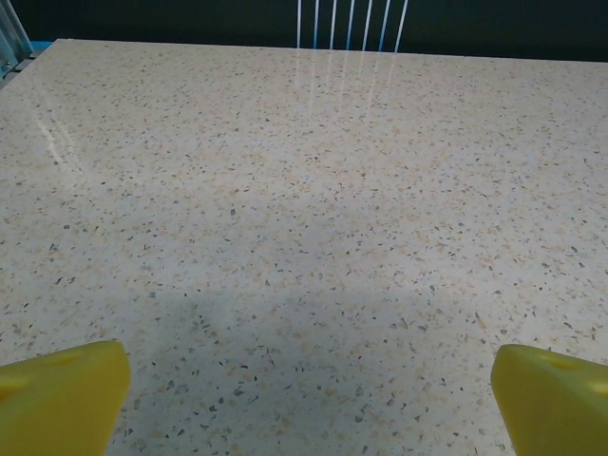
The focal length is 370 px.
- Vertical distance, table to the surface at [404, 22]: 2.0 cm
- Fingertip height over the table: 7.9 cm
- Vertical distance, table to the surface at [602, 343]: 0.0 cm
